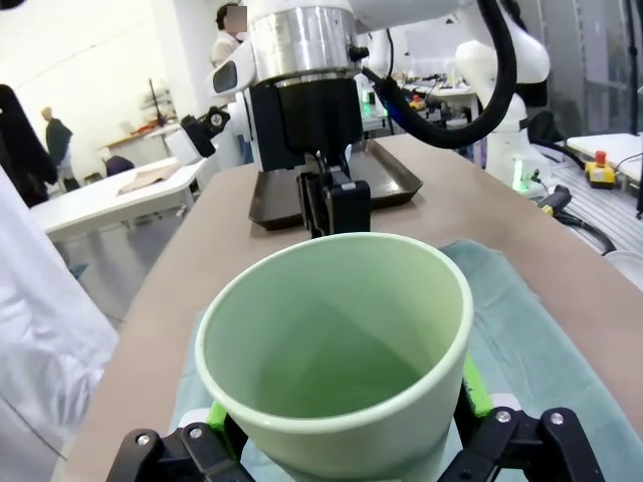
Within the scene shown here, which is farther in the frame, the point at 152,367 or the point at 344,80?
the point at 152,367

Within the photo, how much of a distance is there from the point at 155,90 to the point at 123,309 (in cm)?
394.8

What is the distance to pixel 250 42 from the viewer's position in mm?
254

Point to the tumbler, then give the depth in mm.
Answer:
(342, 331), 142 mm

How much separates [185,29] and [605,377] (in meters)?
4.43

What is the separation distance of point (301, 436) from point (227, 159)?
414.5 cm

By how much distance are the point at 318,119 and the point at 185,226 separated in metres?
0.49

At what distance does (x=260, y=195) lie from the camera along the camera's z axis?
0.71 metres

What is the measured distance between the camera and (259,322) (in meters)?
0.12

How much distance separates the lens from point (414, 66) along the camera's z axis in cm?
224.8

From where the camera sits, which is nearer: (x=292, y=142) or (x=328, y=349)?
(x=328, y=349)

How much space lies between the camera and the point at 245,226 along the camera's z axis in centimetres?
60.7

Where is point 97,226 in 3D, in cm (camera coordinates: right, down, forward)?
(-72.6, -6.4, 104.7)

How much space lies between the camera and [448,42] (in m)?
2.09

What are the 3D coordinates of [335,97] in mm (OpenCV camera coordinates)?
(11, -105, 245)

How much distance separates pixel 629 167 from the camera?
2.444ft

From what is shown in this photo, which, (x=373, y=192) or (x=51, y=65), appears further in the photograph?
(x=51, y=65)

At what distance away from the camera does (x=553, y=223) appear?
1.440 feet
